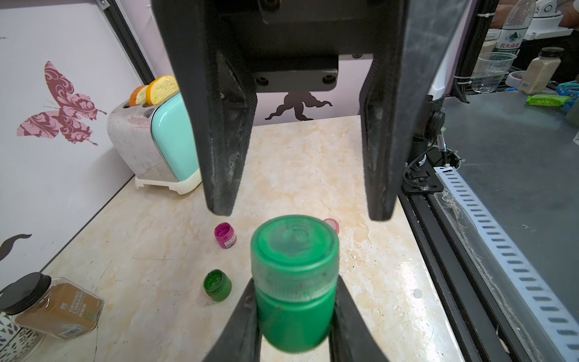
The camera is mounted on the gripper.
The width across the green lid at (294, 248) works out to 30 millimetres.
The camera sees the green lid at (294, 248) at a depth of 70 millimetres.
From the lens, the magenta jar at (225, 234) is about 372 millimetres away.
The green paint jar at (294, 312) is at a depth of 66 millimetres.
